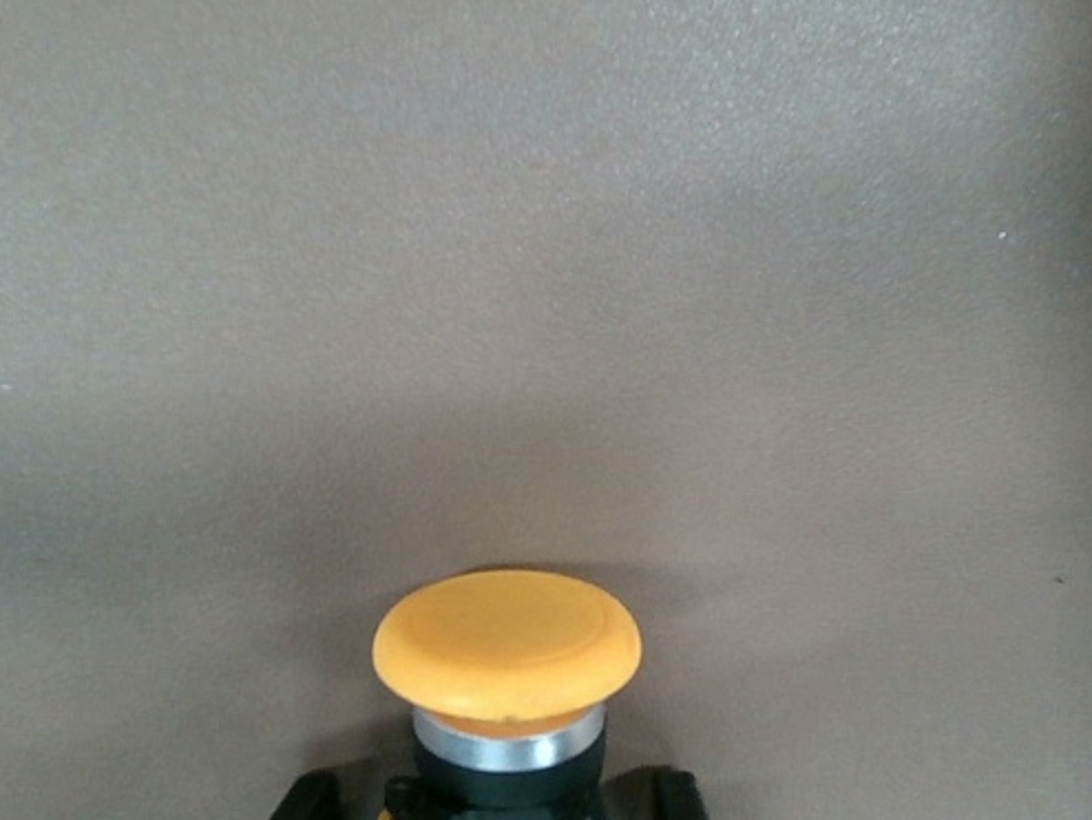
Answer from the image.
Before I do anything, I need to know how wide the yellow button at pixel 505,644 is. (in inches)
Somewhere near 1.5 inches.

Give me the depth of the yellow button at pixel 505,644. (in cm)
Somewhere near 11.8 centimetres.

